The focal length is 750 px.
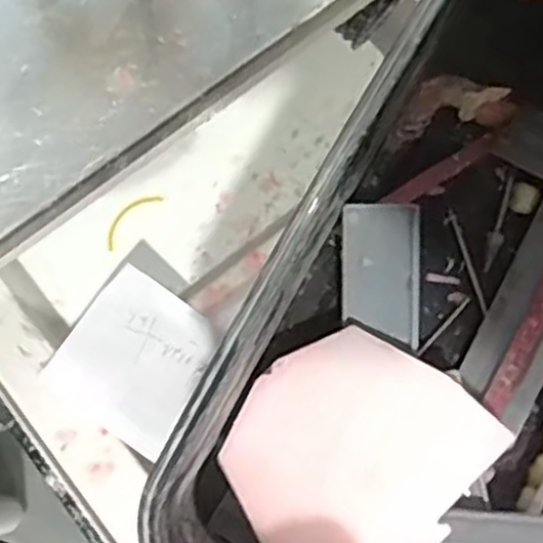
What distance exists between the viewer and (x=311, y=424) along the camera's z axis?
0.685 ft

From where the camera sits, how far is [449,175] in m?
0.245

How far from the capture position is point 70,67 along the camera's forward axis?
0.242 meters

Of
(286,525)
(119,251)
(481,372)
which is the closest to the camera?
(286,525)

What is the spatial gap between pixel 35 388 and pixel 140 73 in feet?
0.564

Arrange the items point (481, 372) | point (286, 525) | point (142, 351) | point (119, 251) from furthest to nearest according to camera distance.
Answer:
1. point (119, 251)
2. point (142, 351)
3. point (481, 372)
4. point (286, 525)

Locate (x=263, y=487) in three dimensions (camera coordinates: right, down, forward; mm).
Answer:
(-2, 59, 205)

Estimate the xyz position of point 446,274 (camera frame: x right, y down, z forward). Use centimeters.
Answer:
(5.5, 0.1, 24.4)

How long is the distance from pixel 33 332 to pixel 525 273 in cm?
22.9

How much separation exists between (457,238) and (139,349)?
0.173m

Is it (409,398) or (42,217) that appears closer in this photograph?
(409,398)

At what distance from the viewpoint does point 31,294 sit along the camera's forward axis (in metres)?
0.396

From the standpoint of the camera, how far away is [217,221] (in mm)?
416

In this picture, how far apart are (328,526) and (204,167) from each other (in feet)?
0.857

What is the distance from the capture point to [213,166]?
0.423 m

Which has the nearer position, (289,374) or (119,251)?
(289,374)

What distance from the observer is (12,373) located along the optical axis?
0.349m

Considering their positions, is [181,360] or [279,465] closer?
[279,465]

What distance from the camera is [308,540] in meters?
0.200

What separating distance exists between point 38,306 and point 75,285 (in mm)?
23

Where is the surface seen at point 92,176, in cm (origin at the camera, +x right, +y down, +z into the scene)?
(-5.8, -3.1, 24.0)

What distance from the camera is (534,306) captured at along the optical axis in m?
0.231

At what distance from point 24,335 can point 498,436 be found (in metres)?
0.233
